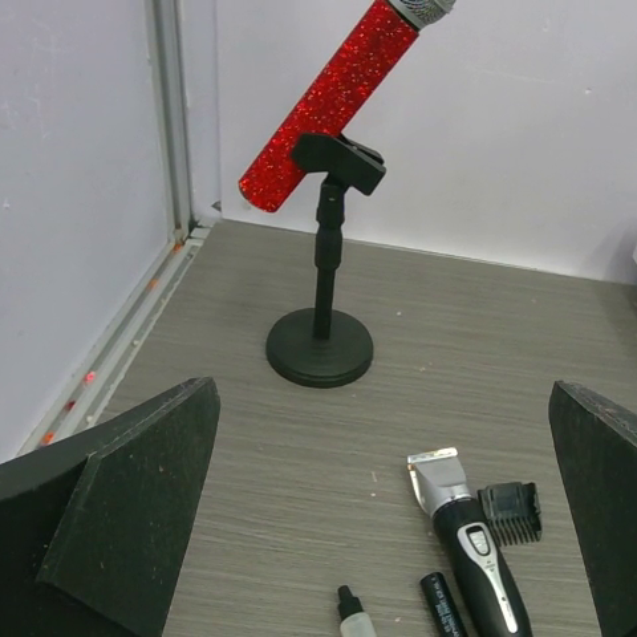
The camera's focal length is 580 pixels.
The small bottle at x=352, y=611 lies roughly 29.7 centimetres from the fingertips.
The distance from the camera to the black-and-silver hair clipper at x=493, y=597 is 38.2 centimetres.
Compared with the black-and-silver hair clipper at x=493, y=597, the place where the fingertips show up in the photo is higher.
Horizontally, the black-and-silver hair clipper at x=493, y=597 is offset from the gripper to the right.
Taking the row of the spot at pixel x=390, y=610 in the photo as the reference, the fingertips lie above it.
